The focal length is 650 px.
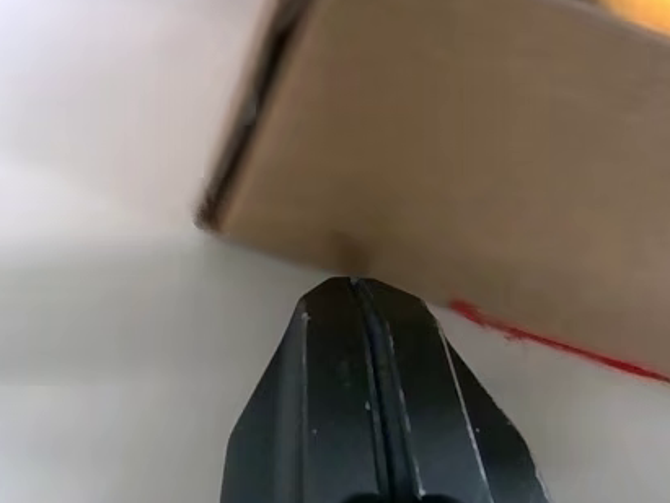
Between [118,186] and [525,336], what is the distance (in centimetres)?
6.9

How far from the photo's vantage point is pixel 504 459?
62 millimetres

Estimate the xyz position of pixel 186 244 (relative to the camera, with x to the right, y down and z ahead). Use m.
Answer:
(-0.023, -0.001, 0.099)

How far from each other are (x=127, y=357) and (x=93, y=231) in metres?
0.021

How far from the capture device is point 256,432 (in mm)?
62

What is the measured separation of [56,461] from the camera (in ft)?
0.272

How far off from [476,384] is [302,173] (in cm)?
3.2

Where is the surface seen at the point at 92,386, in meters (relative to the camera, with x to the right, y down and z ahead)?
(-0.034, 0.019, 0.088)

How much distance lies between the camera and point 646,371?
0.350 ft

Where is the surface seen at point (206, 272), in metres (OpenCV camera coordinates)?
(-0.020, 0.003, 0.098)

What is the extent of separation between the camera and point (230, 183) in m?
0.089

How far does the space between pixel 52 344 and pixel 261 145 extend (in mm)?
43

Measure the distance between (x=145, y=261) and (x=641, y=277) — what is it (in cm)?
6.9

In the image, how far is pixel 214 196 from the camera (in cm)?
9.5

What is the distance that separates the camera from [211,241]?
0.100m

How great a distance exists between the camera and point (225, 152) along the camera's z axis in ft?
0.282

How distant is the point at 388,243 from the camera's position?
0.289 feet

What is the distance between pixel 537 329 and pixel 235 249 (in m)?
0.048
